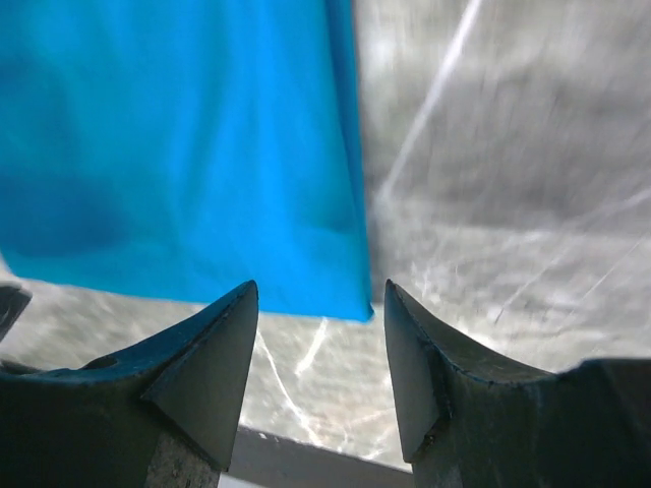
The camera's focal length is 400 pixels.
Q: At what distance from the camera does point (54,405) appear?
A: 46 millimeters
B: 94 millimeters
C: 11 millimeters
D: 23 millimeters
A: A
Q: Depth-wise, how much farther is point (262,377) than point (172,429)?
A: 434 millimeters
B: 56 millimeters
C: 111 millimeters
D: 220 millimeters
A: D
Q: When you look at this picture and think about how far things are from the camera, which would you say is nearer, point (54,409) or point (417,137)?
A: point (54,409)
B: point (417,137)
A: A
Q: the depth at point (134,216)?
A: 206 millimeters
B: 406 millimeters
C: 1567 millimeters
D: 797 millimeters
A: A
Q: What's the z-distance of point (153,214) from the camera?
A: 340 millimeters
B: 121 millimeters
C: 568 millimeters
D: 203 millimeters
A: D
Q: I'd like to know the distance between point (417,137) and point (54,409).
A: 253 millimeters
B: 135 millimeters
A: B
